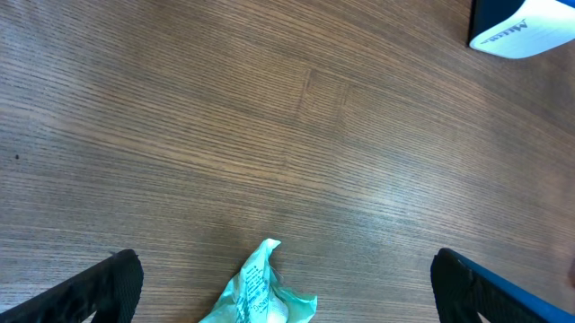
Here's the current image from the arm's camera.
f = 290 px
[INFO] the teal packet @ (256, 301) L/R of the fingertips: Left.
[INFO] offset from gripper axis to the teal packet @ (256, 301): 0.02 meters left; 0.09 meters down.
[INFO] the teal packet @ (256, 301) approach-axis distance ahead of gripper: 0.06 meters.
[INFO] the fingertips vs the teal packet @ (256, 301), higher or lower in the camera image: Higher.
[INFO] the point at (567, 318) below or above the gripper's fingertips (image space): Below.
